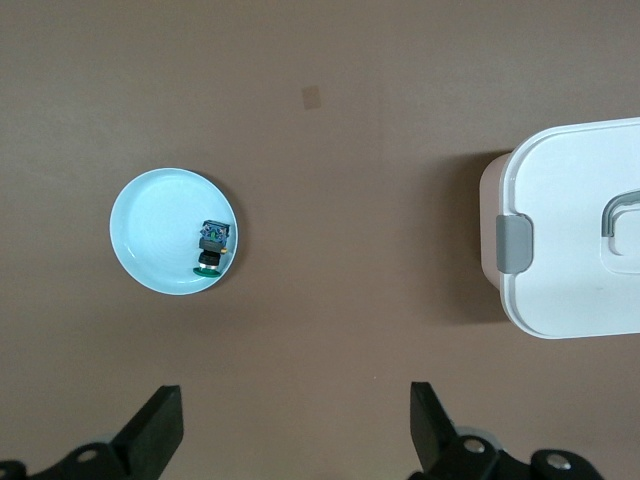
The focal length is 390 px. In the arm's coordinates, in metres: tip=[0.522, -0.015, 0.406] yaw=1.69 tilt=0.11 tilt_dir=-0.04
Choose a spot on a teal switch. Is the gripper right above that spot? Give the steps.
Teal switch: pixel (212, 245)
Where the gripper would land: (320, 231)
Gap right in the image ≈ -0.151 m
Gap up in the image ≈ -0.011 m
Image right, in the arm's axes = (cos(yaw), sin(yaw)) = (cos(1.69), sin(1.69)) = (-0.119, 0.993)
Image up, in the arm's axes = (-sin(yaw), cos(yaw)) = (-0.993, -0.119)
Move = gap right * image right + gap up * image up = -0.151 * (-0.119, 0.993) + (-0.011) * (-0.993, -0.119) = (0.029, -0.149) m
Goal = tip + move = (0.522, -0.015) + (0.029, -0.149) = (0.551, -0.164) m
Distance to move = sqrt(0.029^2 + (-0.149)^2) = 0.152 m
Lined up (within 0.02 m)? 0.152 >= 0.02, so no
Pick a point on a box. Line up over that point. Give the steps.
Box: pixel (580, 230)
Where the gripper would land: (320, 231)
Gap right in the image ≈ 0.284 m
Gap up in the image ≈ 0.020 m
Image right, in the arm's axes = (cos(yaw), sin(yaw)) = (cos(1.69), sin(1.69)) = (-0.119, 0.993)
Image up, in the arm's axes = (-sin(yaw), cos(yaw)) = (-0.993, -0.119)
Move = gap right * image right + gap up * image up = 0.284 * (-0.119, 0.993) + 0.020 * (-0.993, -0.119) = (-0.054, 0.280) m
Goal = tip + move = (0.522, -0.015) + (-0.054, 0.280) = (0.468, 0.265) m
Distance to move = sqrt((-0.054)^2 + 0.280^2) = 0.285 m
Lined up before moving (within 0.02 m)? 0.285 >= 0.02, so no
